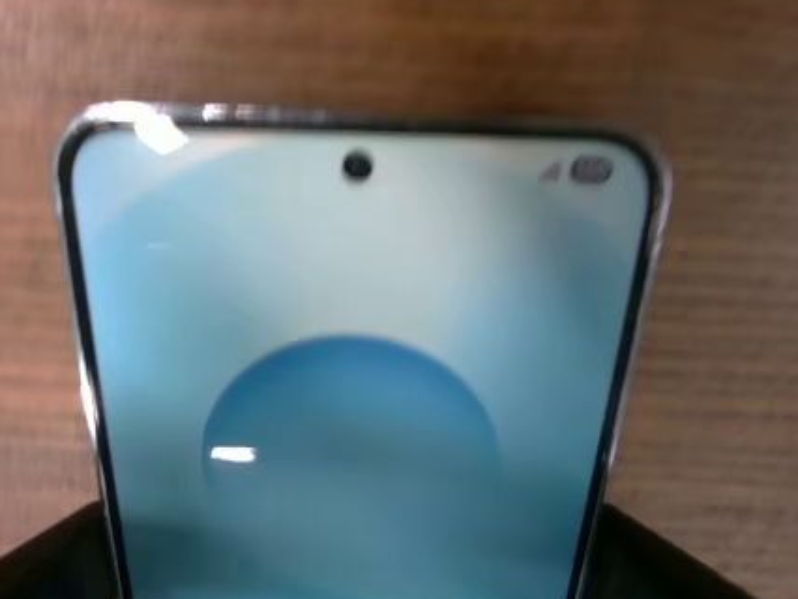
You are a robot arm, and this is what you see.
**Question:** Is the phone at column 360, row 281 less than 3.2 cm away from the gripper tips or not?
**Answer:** No

